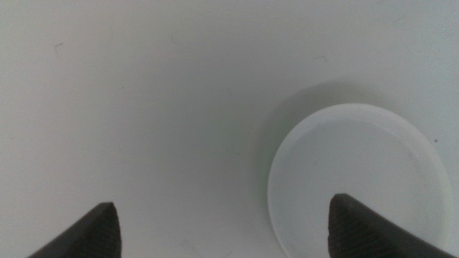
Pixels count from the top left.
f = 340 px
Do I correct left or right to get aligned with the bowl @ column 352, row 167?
right
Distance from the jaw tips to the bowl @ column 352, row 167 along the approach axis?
23.2cm
